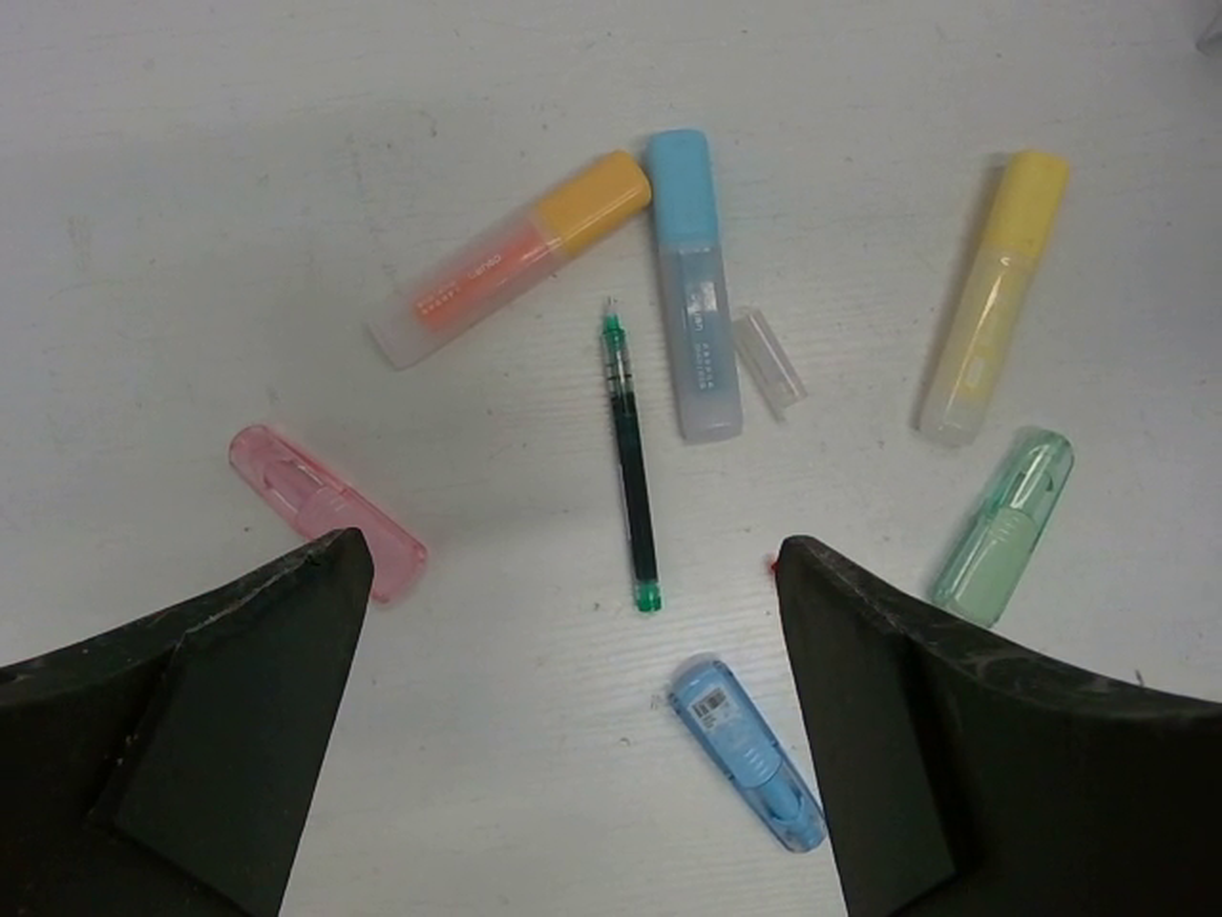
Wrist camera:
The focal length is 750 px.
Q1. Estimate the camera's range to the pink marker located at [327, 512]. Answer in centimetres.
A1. It's about 27.8 cm away.

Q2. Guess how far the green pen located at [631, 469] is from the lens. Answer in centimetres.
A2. Estimated at 29.1 cm.

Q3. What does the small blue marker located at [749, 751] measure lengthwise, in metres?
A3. Best guess, 0.088 m.

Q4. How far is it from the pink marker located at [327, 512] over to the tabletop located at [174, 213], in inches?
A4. ~5.1 in

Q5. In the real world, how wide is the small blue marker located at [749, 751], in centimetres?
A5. Roughly 2.4 cm.

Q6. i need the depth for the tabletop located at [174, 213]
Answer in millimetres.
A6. The camera is 285 mm from the tabletop located at [174, 213].

